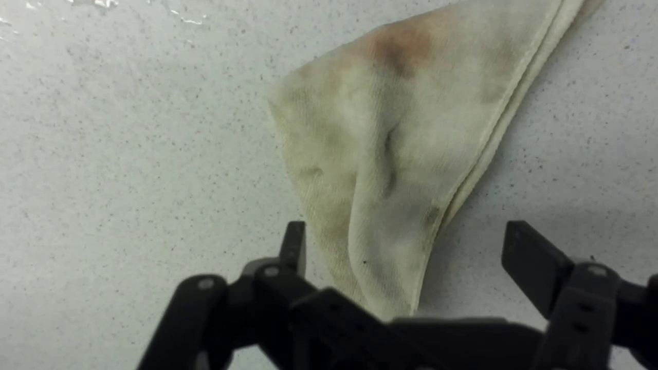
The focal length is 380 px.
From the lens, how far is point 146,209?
0.992ft

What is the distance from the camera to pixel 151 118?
0.28 m

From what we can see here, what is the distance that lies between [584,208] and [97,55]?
359 mm

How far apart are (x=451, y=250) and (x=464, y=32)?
153 millimetres

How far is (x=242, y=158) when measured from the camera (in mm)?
280

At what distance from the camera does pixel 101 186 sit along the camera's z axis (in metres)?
0.30

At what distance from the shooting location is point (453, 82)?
0.24 metres

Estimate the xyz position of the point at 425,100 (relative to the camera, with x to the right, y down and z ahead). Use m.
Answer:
(0.063, -0.056, 0.247)

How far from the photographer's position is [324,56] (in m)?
0.24

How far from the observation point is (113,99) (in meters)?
0.28

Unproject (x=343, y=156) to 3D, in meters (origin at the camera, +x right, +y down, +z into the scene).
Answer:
(0.009, -0.021, 0.264)

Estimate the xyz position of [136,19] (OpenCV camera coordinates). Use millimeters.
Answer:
(-132, -114, 258)

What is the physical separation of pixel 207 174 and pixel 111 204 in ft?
0.29

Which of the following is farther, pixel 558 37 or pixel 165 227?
pixel 165 227

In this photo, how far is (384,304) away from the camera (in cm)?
30.6

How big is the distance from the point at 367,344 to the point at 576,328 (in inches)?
1.87

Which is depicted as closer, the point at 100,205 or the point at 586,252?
the point at 586,252

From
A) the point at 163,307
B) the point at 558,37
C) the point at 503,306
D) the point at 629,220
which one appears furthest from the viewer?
the point at 163,307

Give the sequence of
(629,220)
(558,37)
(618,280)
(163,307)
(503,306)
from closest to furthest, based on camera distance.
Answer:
(618,280)
(558,37)
(629,220)
(503,306)
(163,307)

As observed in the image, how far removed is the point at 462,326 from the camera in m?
0.09

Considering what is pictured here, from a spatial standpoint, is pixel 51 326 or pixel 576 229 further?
pixel 51 326

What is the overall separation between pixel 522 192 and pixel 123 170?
0.30 m

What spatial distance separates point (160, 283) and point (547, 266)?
0.30 m
